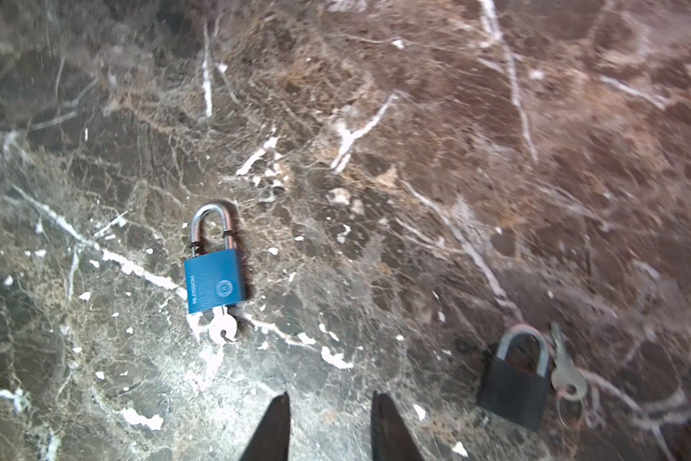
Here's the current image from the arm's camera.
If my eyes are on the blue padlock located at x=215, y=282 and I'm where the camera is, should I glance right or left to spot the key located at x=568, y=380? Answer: Right
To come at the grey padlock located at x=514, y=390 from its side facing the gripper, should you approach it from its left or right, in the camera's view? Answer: Left
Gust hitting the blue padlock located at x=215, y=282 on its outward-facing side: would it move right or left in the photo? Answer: Right
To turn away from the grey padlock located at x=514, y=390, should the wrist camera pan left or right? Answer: Left
